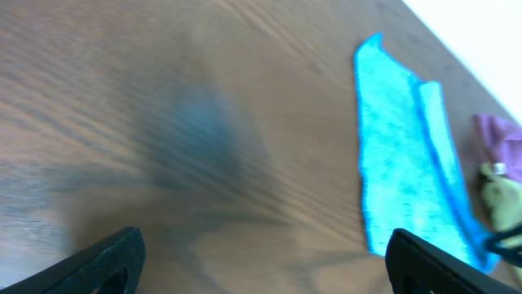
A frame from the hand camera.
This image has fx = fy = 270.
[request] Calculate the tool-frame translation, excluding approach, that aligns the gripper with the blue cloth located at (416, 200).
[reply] 20.6 cm to the right; 14.6 cm down
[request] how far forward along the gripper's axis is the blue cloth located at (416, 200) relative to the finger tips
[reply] 21.5 cm
